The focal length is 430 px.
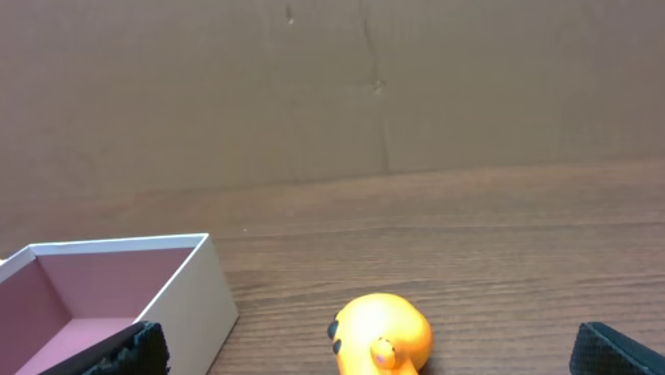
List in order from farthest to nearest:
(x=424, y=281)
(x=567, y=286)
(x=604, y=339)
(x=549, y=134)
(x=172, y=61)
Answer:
(x=172, y=61) → (x=549, y=134) → (x=424, y=281) → (x=567, y=286) → (x=604, y=339)

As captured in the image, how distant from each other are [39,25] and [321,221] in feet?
1.68

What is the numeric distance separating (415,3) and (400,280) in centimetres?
33.9

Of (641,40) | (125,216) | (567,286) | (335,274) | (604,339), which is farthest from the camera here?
(125,216)

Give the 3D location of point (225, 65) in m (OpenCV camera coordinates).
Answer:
(-0.149, -0.172, 0.618)

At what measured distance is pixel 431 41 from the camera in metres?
0.54

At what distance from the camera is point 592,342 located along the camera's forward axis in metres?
0.08

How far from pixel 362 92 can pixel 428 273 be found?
28.6cm

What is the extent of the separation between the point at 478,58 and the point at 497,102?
0.06 meters

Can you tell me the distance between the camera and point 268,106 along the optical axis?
2.073 feet

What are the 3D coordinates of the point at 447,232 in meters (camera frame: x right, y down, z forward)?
(0.127, 0.050, 0.466)

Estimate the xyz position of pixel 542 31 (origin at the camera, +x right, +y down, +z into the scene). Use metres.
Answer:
(0.255, -0.190, 0.504)

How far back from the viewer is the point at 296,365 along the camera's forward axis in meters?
0.34

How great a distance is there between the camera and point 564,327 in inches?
12.36

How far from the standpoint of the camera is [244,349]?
36.9 cm

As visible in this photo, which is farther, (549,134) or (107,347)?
(549,134)

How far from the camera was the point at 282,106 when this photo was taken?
62.7 cm

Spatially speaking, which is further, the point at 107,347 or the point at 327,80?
the point at 327,80

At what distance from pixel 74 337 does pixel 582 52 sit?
2.092ft

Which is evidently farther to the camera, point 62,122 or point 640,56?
point 62,122

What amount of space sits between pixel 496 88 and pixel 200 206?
1.498 feet

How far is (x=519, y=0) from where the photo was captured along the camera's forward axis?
1.627 feet

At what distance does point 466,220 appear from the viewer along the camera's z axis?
0.48 m
